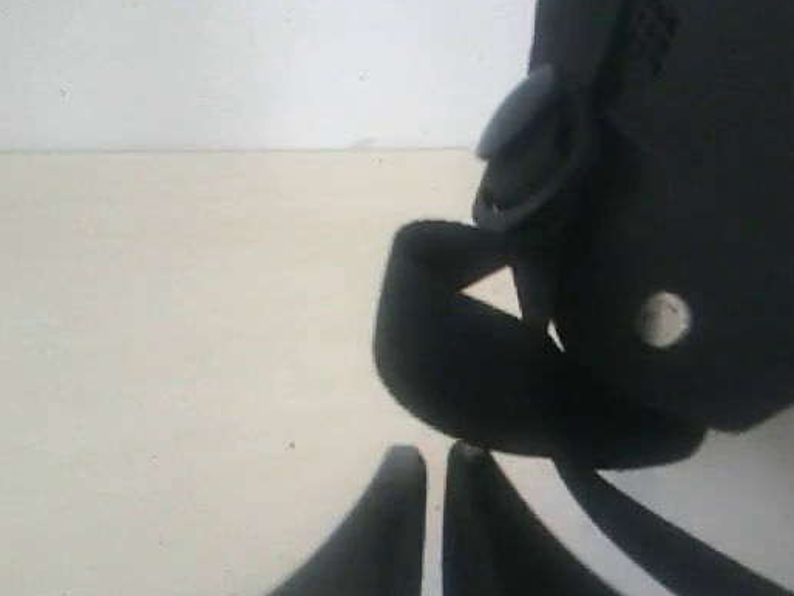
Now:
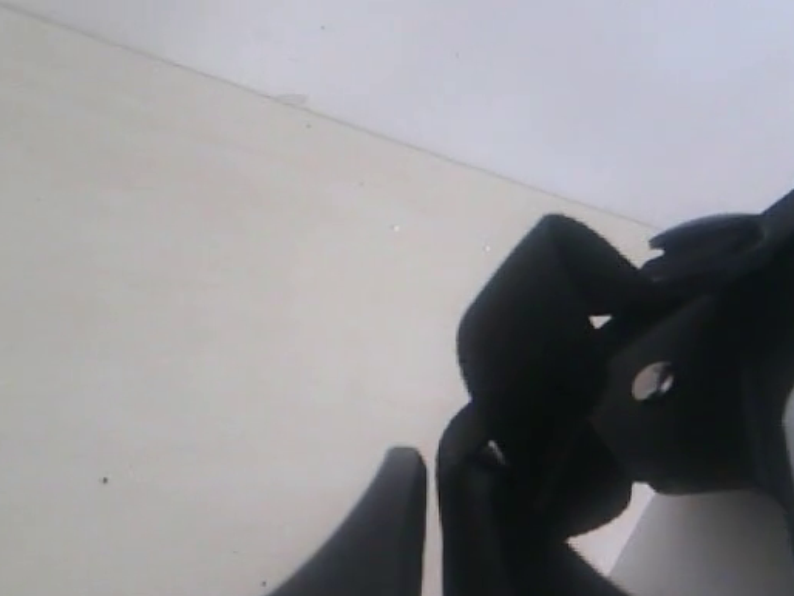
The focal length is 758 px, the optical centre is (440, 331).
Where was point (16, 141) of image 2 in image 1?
[160, 252]
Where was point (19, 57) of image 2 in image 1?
[146, 197]
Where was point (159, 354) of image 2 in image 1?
[299, 366]
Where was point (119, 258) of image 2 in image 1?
[252, 309]
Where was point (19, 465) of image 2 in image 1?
[220, 460]
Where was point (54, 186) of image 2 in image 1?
[194, 273]
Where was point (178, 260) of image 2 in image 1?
[295, 299]
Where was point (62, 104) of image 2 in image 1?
[184, 218]
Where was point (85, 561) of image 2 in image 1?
[284, 514]
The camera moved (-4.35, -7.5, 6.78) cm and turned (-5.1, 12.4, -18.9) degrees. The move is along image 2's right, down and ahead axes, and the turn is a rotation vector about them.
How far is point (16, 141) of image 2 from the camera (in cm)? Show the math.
In image 1: (160, 252)
Lens distortion: small
Without the rotation = (160, 252) rotated by (5.1, -12.4, 18.9) degrees = (9, 44)
Shift in y = 44 - 141 = -97 px
Pixels from centre = 44 - 331 = -287 px
Depth = (focal length * move down - pixels from centre * move ahead) / shift = (758 * (-7.5) - (-287) * 6.78) / (-97) = (-5685 - (-1945.86)) / (-97) = -3739.14 / (-97) = 38.5 cm
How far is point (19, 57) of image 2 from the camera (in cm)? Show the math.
In image 1: (146, 197)
Lens distortion: small
Without the rotation = (146, 197) rotated by (5.1, -12.4, 18.9) degrees = (11, -23)
Shift in y = -23 - 57 = -80 px
Pixels from centre = -23 - 331 = -354 px
Depth = (focal length * move down - pixels from centre * move ahead) / shift = (758 * (-7.5) - (-354) * 6.78) / (-80) = (-5685 - (-2400.12)) / (-80) = -3284.88 / (-80) = 41.1 cm
